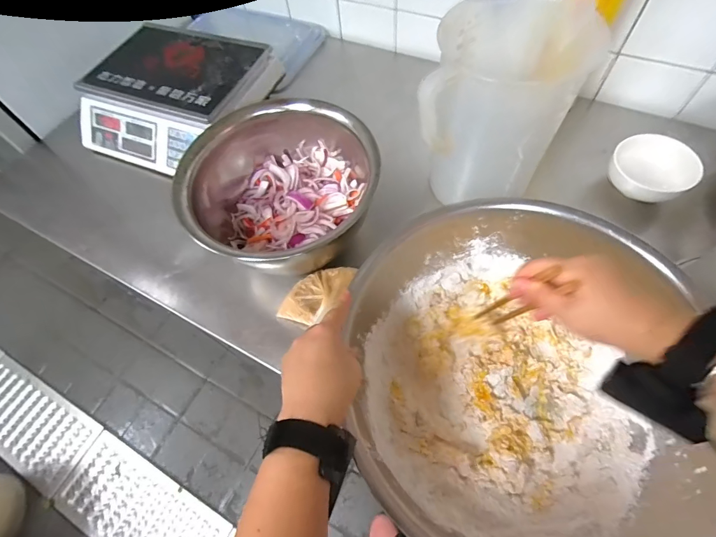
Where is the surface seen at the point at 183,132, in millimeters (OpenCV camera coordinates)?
(-325, -253, 682)

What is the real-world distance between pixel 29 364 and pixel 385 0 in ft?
5.76

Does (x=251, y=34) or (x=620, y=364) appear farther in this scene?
(x=251, y=34)

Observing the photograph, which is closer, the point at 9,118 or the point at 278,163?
the point at 278,163

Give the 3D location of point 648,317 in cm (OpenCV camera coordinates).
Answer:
(22.0, 3.7, 27.7)

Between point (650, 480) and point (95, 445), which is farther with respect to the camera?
point (95, 445)

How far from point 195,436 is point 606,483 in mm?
1242

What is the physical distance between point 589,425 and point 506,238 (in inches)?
10.06

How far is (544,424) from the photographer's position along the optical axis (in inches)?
18.24

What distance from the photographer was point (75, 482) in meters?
1.26

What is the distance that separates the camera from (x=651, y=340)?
0.910ft

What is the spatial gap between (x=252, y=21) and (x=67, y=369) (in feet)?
4.63

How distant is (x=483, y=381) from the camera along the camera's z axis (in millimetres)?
468

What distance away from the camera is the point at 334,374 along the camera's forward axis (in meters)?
0.31

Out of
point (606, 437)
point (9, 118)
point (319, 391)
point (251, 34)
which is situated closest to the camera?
point (319, 391)

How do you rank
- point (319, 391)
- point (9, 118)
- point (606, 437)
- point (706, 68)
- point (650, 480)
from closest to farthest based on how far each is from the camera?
point (319, 391) < point (650, 480) < point (606, 437) < point (706, 68) < point (9, 118)

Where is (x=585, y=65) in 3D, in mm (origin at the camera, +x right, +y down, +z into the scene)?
(279, -249, 449)

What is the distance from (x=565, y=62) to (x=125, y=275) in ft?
2.46

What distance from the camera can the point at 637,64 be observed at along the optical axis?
0.66 m

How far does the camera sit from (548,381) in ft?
1.61

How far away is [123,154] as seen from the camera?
0.75m

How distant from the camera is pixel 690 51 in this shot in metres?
0.62

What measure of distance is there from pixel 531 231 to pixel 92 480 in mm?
1554
